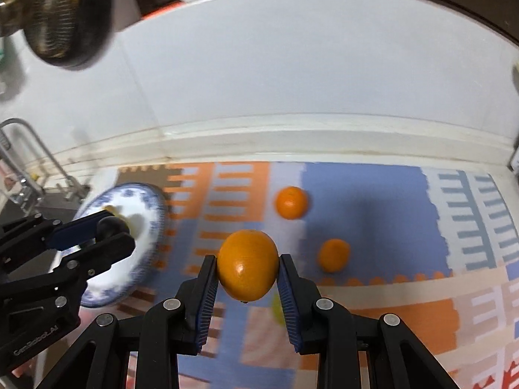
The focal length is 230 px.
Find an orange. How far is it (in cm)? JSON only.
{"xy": [247, 258], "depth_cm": 10.6}
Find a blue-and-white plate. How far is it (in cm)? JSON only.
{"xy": [139, 202], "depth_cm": 33.3}
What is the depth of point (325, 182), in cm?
29.7
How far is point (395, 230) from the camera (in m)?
0.233
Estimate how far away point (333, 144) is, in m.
0.322
